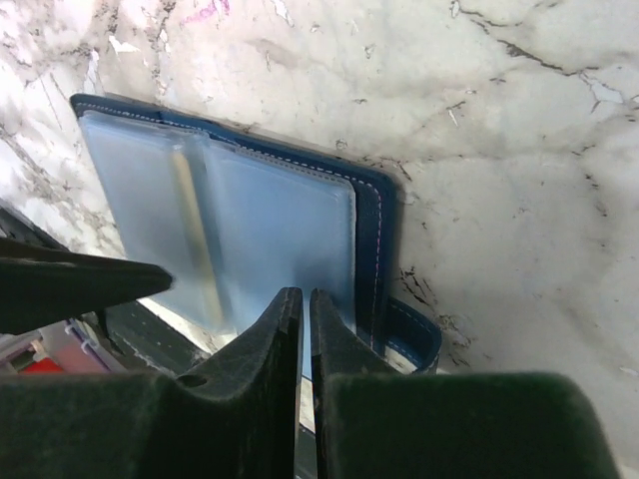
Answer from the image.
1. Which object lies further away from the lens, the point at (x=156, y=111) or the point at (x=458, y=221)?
The point at (x=156, y=111).
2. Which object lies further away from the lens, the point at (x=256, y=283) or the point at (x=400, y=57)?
The point at (x=256, y=283).
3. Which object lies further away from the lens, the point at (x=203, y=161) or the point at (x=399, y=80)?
The point at (x=203, y=161).
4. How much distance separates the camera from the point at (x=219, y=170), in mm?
Around 149 mm.
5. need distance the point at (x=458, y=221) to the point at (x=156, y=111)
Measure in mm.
Around 121 mm.
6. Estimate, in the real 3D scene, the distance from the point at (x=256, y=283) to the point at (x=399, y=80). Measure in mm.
Around 97 mm.
